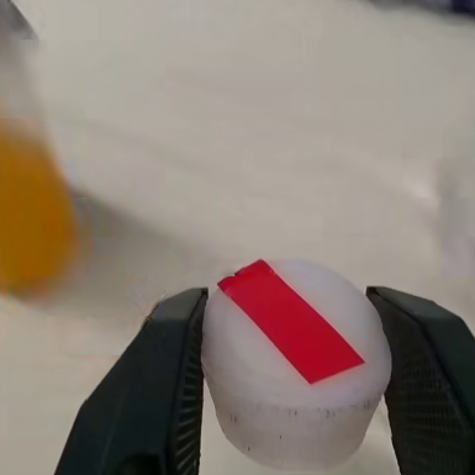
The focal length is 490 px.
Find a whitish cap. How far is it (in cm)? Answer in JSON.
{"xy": [293, 360], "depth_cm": 7.8}
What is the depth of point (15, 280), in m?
0.229
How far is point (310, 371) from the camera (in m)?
0.076
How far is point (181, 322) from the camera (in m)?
0.079
